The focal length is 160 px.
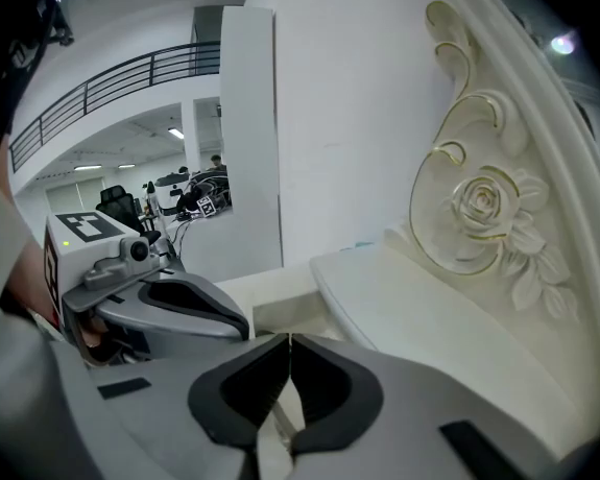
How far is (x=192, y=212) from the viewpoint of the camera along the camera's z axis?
758 millimetres

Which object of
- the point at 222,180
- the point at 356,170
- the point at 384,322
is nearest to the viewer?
the point at 384,322

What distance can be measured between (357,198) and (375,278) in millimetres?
202

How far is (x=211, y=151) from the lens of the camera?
298.6 cm

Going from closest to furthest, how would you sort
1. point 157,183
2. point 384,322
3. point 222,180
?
point 384,322 → point 222,180 → point 157,183

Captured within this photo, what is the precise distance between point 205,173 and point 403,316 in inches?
41.70

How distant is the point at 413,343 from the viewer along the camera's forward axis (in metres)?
0.09

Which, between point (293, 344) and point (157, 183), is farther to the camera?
point (157, 183)

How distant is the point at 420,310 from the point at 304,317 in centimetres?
13.3

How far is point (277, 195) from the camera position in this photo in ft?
2.73

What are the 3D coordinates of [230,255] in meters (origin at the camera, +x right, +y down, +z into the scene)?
(-0.397, 0.082, 0.846)

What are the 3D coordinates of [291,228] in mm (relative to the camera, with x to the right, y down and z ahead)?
(-39, -56, 737)

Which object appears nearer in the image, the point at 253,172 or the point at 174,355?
the point at 174,355

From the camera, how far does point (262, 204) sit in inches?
32.26

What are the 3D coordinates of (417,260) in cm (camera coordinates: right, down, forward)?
(14.8, 2.3, 17.2)

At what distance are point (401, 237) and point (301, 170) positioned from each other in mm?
442

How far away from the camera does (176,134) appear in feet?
9.00

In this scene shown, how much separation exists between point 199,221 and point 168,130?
396.5cm

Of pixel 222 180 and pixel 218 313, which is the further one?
pixel 222 180

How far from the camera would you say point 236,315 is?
0.10m

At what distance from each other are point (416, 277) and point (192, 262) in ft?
3.13

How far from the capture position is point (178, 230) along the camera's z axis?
0.68 meters

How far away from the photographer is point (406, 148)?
19.6 cm
